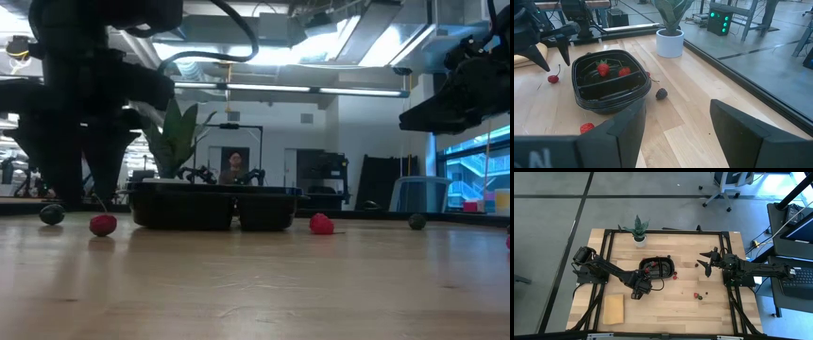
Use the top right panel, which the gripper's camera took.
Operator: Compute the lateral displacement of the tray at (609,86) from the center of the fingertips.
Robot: My estimate is 13.3 cm to the left.
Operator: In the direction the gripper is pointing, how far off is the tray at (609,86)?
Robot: It's 22.9 cm.
